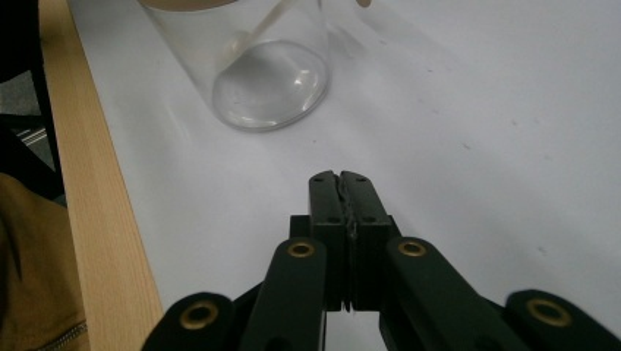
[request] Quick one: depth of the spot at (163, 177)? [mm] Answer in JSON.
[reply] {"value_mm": 175}
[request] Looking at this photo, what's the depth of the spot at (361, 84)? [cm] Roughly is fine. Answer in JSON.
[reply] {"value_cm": 19}
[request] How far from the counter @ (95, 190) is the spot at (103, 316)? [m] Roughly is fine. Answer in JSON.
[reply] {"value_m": 0.07}
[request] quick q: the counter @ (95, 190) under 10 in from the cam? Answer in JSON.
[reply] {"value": true}
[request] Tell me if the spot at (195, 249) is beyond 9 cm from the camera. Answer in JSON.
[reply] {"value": true}
